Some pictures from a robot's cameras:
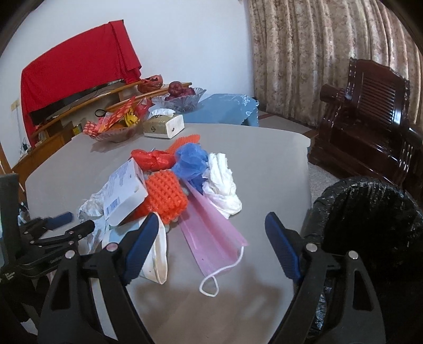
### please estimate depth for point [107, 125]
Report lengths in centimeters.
46.8 centimeters.

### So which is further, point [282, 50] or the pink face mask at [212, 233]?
Point [282, 50].

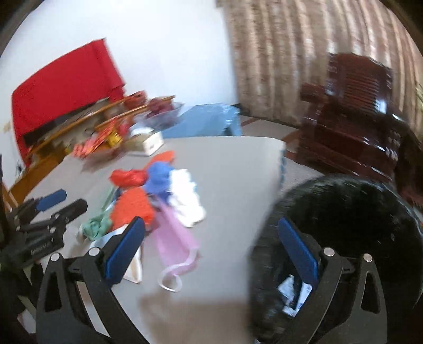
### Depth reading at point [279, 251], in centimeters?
17.8 centimeters.

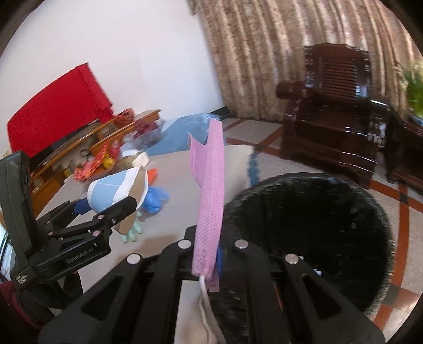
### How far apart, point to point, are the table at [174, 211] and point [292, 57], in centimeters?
191.1 centimeters.

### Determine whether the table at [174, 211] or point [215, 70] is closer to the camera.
The table at [174, 211].

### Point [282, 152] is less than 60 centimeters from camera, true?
No.

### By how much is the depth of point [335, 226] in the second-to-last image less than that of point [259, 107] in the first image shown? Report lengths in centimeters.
209.8 centimeters.

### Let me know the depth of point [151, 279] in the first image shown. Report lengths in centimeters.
14.5 centimeters.

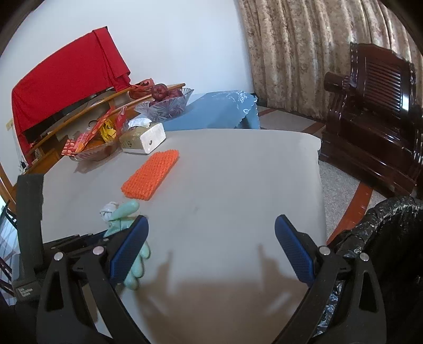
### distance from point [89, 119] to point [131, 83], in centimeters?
56.5 centimeters.

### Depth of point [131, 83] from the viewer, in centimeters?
133.8 centimeters.

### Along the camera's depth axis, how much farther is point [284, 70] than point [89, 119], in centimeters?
32.0 centimeters.

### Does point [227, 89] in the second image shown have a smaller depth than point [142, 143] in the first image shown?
No.

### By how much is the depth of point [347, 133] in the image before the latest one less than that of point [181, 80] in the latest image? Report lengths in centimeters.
93.5 centimeters.

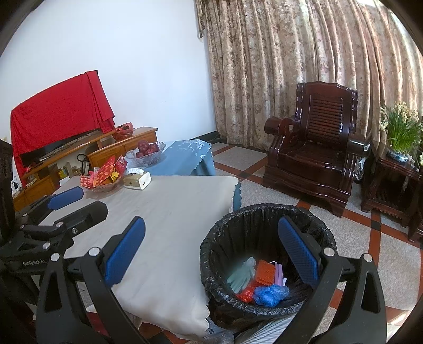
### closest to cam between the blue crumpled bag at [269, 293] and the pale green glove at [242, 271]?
The blue crumpled bag.

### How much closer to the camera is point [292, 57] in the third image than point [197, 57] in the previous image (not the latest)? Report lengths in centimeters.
31.0 centimeters.

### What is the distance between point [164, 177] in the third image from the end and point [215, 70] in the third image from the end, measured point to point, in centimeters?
243.6 centimeters.

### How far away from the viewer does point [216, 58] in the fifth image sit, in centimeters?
215.6 centimeters.

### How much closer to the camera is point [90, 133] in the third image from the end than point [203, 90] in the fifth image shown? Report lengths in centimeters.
137.3 centimeters.

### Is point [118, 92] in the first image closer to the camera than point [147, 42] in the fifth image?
Yes.

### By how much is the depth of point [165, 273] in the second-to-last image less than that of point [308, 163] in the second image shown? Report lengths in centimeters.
95.9 centimeters.

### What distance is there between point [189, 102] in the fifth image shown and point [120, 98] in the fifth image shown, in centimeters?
108.4 centimeters.

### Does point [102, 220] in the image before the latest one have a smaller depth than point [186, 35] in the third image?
Yes.

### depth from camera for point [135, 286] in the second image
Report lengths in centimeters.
16.8 centimeters.

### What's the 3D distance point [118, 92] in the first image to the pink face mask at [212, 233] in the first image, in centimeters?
140.0 centimeters.

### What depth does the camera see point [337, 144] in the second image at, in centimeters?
81.2 centimeters.

